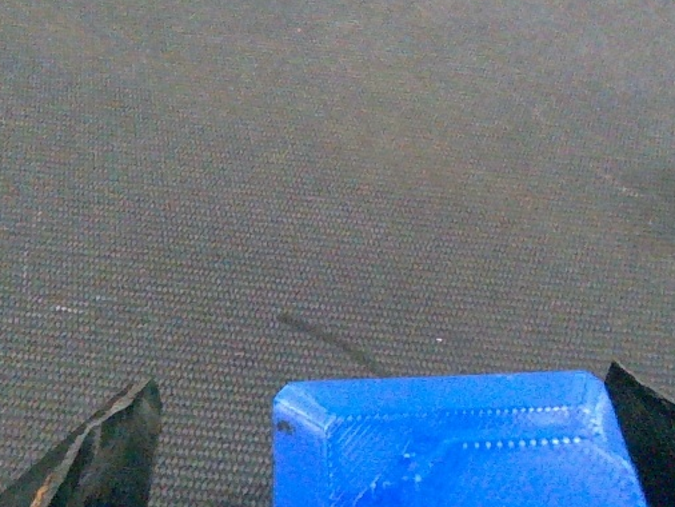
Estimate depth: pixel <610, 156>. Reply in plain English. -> About 20.0 cm.
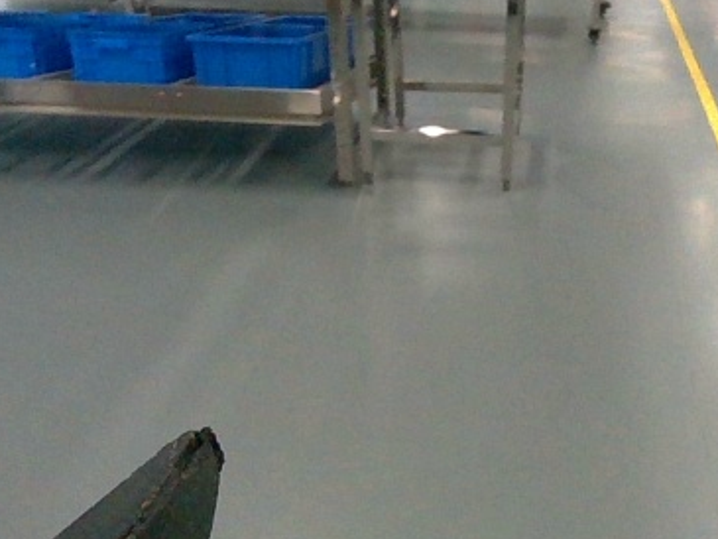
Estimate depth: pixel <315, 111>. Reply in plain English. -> About 240.6 cm.
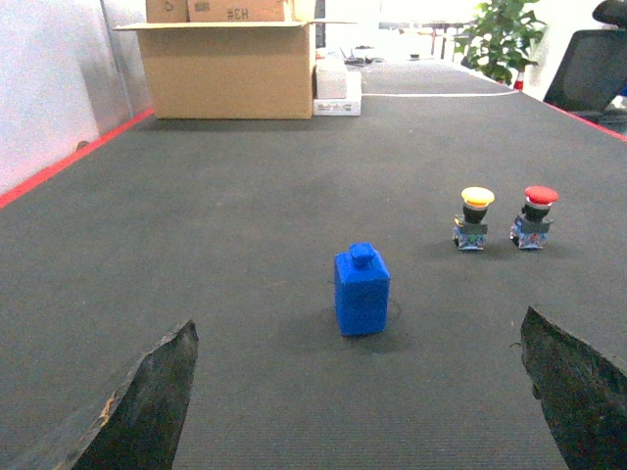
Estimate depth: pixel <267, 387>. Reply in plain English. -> About 34.5 cm.
